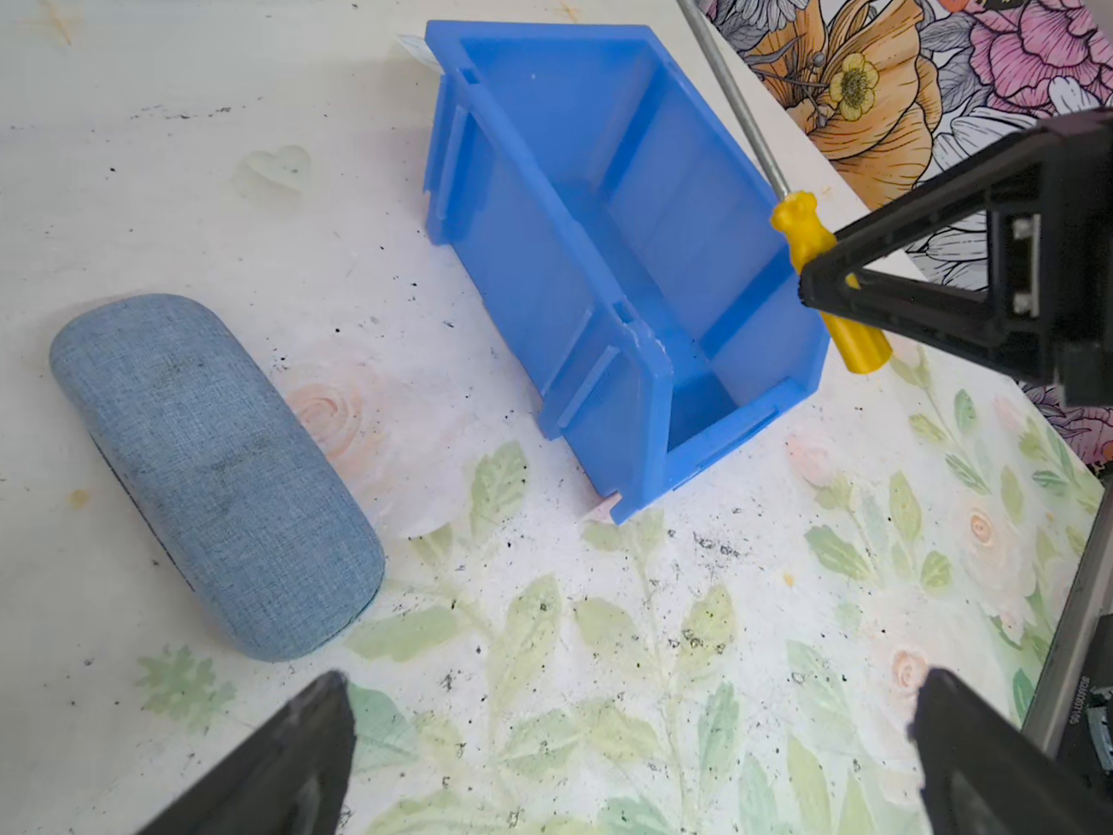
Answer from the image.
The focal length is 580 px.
Query: Give an estimate of the overall length of the grey-blue oblong case. Measure in millimeters. Leave out the unit.
Result: 156
Query: The grey-blue oblong case is how far from the camera in millimeters? Leave out the unit.
Result: 218
Query: Estimate the true distance between the screwdriver at (859, 341) and the grey-blue oblong case at (262, 529). Measure in millimeters. Leave out the unit.
Result: 234
